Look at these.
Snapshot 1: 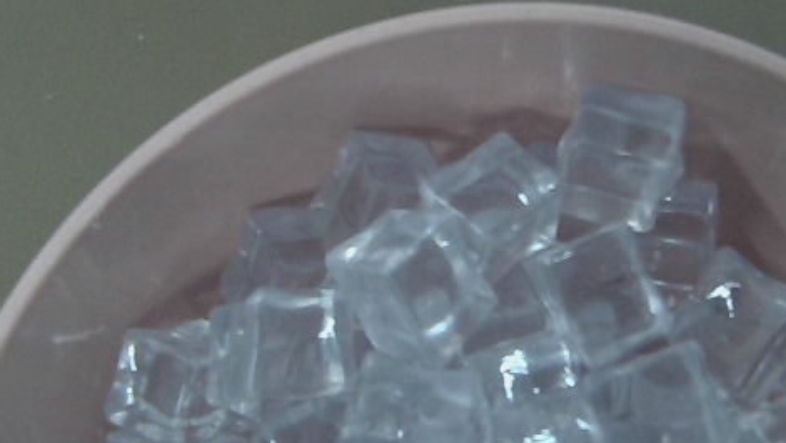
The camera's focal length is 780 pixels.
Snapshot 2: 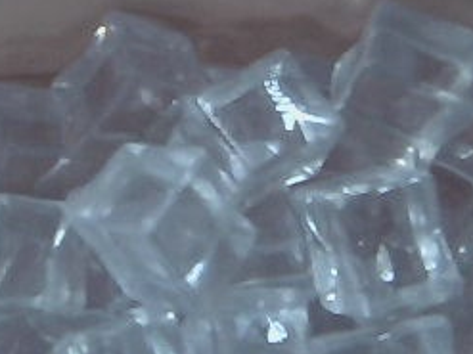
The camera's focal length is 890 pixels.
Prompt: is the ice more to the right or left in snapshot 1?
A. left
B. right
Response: B

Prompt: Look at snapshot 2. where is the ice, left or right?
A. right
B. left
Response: A

